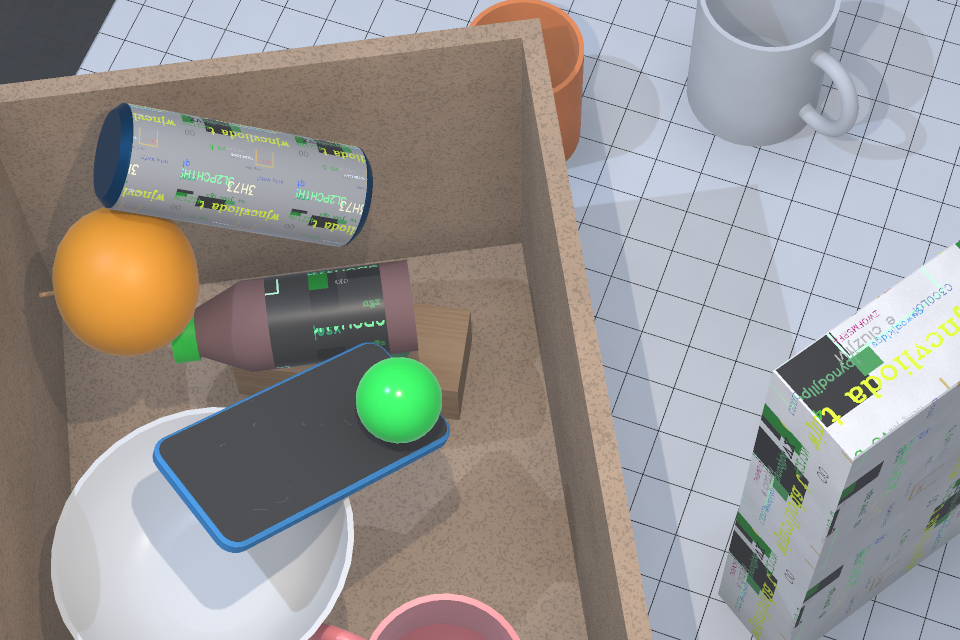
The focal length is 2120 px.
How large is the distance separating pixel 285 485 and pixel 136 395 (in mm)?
242

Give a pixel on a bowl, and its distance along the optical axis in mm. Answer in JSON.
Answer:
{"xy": [173, 566], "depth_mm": 1077}

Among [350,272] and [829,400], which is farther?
[350,272]

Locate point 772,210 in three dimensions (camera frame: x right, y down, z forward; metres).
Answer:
(0.178, -0.067, 1.293)

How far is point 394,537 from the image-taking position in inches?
47.14

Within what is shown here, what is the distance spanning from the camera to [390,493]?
3.968ft

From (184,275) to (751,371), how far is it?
1.181 ft

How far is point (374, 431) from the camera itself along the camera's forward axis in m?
1.043

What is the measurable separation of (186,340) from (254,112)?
12.5cm

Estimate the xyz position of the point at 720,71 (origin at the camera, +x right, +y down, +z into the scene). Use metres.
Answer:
(0.143, -0.147, 1.259)

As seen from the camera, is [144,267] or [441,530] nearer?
[144,267]

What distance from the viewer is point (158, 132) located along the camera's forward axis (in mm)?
1038

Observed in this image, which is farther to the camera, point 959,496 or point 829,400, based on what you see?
point 959,496

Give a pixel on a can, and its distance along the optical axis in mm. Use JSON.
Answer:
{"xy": [231, 176], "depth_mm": 1052}

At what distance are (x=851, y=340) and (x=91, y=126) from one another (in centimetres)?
42.1

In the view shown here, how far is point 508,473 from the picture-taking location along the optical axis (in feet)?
3.982

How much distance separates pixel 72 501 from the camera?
1059 millimetres

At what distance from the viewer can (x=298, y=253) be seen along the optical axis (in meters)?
1.256

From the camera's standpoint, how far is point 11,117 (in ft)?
3.574
